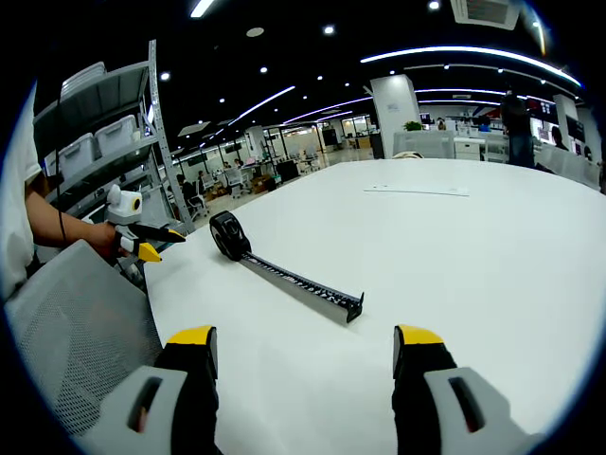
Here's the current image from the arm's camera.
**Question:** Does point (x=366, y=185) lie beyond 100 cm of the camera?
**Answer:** nope

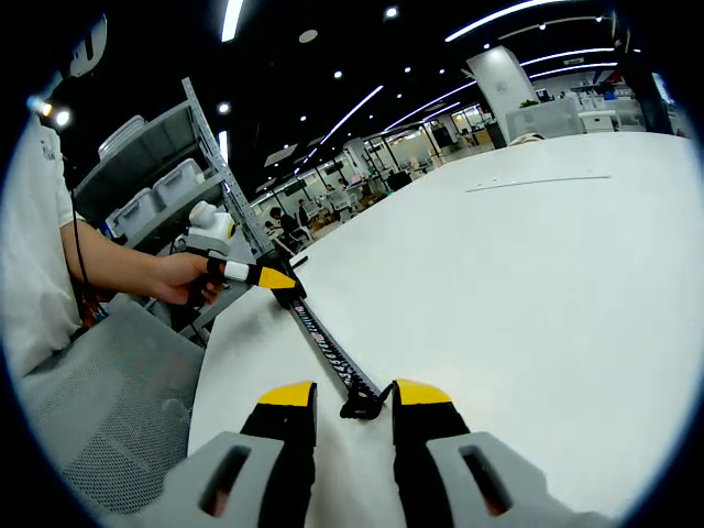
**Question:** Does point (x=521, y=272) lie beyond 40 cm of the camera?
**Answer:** nope

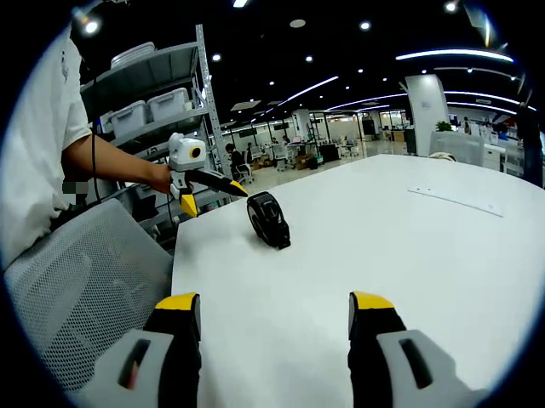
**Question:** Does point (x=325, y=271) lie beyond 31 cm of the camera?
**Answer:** nope

